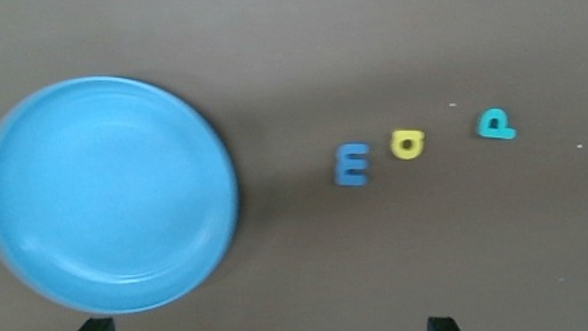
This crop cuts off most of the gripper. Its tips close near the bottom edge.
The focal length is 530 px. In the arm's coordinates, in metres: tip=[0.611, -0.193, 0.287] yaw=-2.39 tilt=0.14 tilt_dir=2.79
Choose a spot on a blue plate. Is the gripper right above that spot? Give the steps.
Blue plate: at (108, 195)
Where the gripper would land: (271, 131)
Gap right in the picture ~ -0.138 m
Gap up in the picture ~ -0.048 m
Picture right, in the arm's axes = (cos(yaw), sin(yaw)) = (cos(-2.39), sin(-2.39)) = (-0.731, -0.683)
Picture up, in the arm's axes = (-sin(yaw), cos(yaw)) = (0.683, -0.731)
Move = gap right * picture right + gap up * picture up = -0.138 * (-0.731, -0.683) + (-0.048) * (0.683, -0.731) = (0.068, 0.129) m
New position = tip + move = (0.611, -0.193) + (0.068, 0.129) = (0.679, -0.064) m
Distance to move = sqrt(0.068**2 + 0.129**2) = 0.146 m
Lined up (within 0.02 m)? 0.146 >= 0.02, so no
